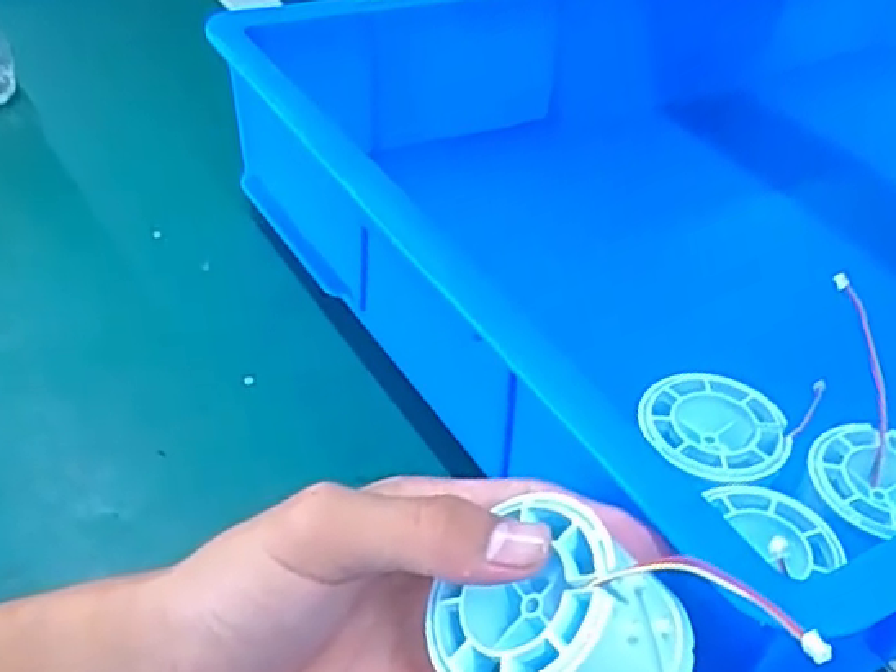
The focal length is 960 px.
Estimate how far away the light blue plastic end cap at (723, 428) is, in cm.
34.9
